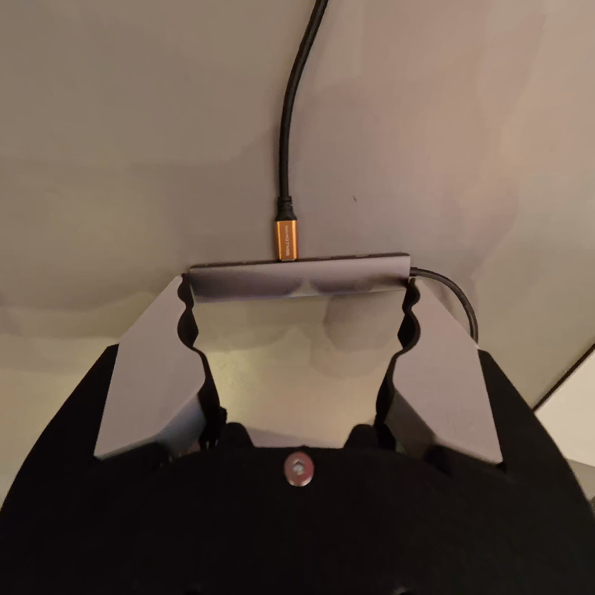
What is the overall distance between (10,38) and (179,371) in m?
0.157

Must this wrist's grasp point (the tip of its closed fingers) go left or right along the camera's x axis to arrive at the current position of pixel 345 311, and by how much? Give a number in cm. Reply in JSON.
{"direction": "right", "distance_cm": 3.0}

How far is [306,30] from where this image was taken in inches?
4.02

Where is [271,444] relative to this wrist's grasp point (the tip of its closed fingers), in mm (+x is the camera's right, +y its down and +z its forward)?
(-21, 132, 47)

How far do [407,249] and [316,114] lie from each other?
3.34 inches

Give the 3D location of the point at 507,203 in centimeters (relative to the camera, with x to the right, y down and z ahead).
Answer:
(11.5, -5.1, 13.7)

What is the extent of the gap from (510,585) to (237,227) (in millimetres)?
143

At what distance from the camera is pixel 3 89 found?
110mm

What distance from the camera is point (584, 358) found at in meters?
0.178

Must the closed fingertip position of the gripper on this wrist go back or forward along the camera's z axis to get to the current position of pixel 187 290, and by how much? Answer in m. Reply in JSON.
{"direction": "back", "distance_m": 0.034}

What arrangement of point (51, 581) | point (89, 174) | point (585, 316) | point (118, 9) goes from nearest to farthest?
point (51, 581)
point (118, 9)
point (89, 174)
point (585, 316)

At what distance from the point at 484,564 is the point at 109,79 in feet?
0.629

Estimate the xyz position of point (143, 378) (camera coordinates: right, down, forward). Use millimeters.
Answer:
(-44, 23, 72)

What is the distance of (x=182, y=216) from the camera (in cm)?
13.3

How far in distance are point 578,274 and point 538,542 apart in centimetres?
17.9

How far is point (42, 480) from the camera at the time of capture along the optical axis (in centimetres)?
5.1

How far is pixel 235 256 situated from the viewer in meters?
0.142

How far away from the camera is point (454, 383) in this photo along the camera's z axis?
0.235 ft

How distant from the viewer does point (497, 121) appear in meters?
0.122

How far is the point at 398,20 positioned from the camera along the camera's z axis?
10.7 cm

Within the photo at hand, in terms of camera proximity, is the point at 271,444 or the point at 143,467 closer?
the point at 143,467

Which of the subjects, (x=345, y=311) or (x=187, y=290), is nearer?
(x=187, y=290)

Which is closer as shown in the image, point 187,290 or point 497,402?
point 497,402

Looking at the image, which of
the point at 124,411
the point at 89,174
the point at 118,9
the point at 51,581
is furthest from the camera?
the point at 89,174

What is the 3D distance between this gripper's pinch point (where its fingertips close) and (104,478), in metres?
0.121

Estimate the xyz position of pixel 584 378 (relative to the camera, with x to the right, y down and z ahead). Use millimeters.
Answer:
(206, 58, 179)
